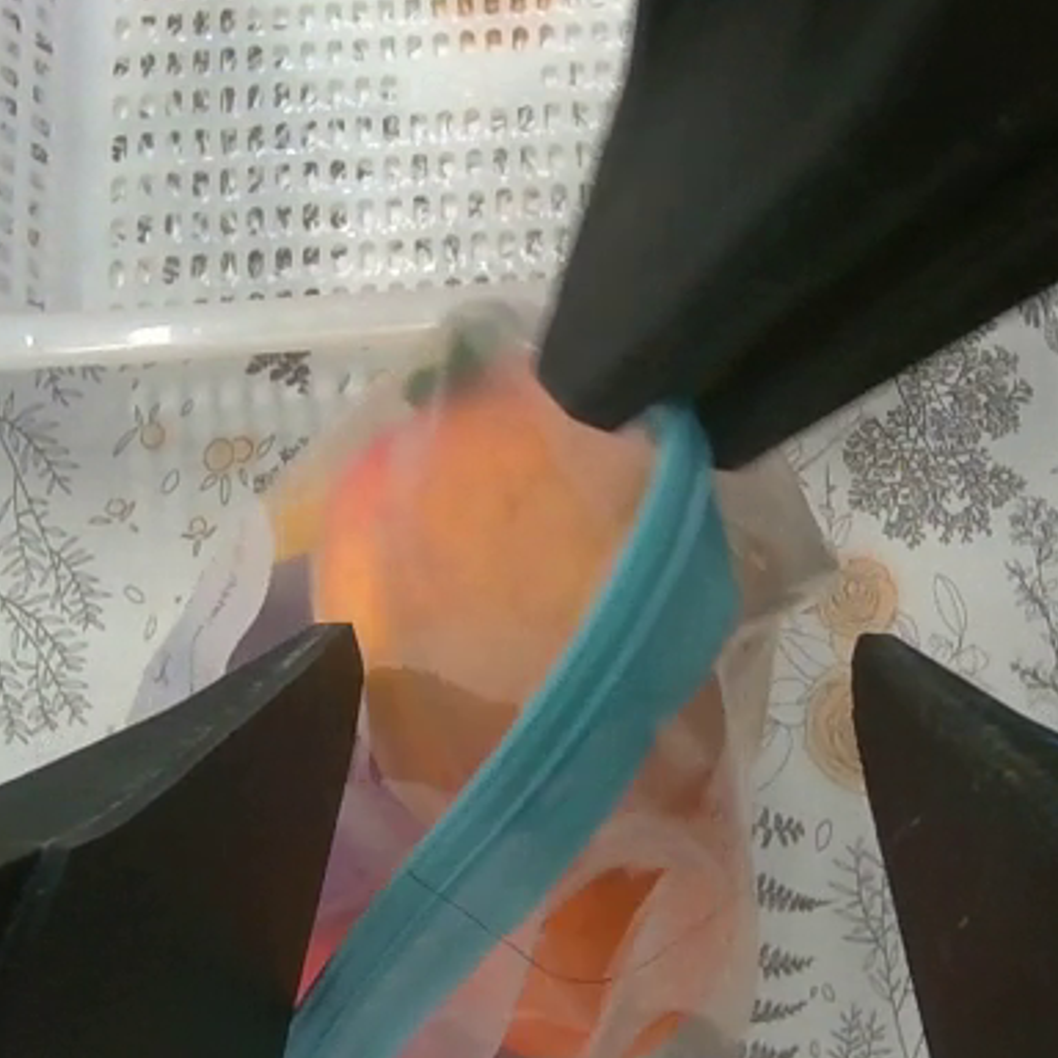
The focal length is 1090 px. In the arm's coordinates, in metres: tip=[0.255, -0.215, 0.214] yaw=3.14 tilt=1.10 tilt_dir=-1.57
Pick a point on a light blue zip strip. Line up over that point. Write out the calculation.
Light blue zip strip: at (527, 816)
Going straight down, the gripper lands at: (602, 655)
Gap right in the picture ≈ -0.007 m
Gap up in the picture ≈ -0.020 m
Picture right, in the arm's axes = (cos(yaw), sin(yaw)) = (cos(3.14), sin(3.14)) = (-1.000, 0.002)
Picture up, in the arm's axes = (-sin(yaw), cos(yaw)) = (-0.002, -1.000)
Move = gap right × picture right + gap up × picture up = -0.007 × (-1.000, 0.002) + (-0.020) × (-0.002, -1.000) = (0.007, 0.020) m
Target = tip + move = (0.255, -0.215) + (0.007, 0.020) = (0.262, -0.195) m
Length of the move = √(0.007² + 0.020²) = 0.021 m
Lined up before moving (within 0.02 m)? 0.021 ≥ 0.02, so no
